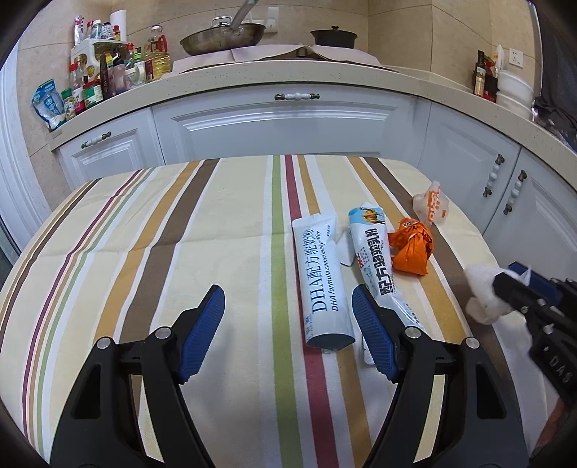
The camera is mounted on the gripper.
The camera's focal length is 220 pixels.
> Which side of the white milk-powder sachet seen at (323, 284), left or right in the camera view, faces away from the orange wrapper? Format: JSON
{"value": "left"}
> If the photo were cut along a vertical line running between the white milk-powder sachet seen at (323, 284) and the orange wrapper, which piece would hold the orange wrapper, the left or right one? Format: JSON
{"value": "right"}
